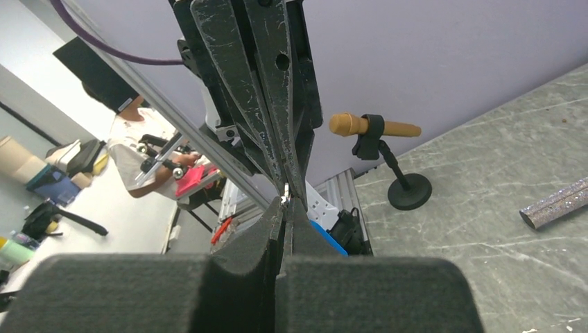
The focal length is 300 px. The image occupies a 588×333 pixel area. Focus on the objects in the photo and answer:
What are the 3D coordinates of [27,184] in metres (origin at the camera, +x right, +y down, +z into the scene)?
(-2.103, 0.152, 2.299)

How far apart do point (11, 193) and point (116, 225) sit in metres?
0.744

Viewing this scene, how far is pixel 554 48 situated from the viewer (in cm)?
74.5

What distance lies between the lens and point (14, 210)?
7.257ft

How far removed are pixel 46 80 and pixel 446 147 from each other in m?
3.313

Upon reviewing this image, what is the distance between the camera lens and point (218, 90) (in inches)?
7.66

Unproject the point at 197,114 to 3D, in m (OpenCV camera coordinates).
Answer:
(-0.273, -0.135, 0.809)

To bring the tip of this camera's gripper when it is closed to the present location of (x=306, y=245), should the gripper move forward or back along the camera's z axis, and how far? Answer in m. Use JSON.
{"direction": "back", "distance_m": 0.064}

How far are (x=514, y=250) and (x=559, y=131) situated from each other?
0.311m

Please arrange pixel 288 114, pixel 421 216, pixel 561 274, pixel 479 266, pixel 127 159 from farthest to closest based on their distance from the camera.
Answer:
pixel 127 159, pixel 421 216, pixel 479 266, pixel 561 274, pixel 288 114

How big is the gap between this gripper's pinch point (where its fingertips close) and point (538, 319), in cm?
54.1

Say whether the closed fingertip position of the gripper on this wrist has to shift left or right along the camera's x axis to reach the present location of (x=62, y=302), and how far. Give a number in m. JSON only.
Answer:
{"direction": "left", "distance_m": 0.018}

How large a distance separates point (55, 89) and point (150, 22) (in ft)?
9.088

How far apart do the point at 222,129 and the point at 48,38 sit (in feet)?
12.279

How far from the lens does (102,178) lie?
269.6cm

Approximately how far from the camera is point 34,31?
9.094ft

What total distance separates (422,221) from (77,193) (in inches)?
110.61

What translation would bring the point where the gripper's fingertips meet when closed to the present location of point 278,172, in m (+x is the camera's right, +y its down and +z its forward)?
(-0.005, -0.015, 0.011)

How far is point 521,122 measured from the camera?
2.379 ft

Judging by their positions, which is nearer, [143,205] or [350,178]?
[350,178]

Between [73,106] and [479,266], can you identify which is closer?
[479,266]

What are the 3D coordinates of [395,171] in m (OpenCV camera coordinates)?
(0.231, 0.016, 0.724)

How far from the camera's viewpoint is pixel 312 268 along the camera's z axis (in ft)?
0.106

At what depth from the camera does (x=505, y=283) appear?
0.520 m

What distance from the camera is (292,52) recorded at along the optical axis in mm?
182

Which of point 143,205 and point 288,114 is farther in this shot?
point 143,205

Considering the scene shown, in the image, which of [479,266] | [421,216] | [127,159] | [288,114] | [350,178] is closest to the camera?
[288,114]
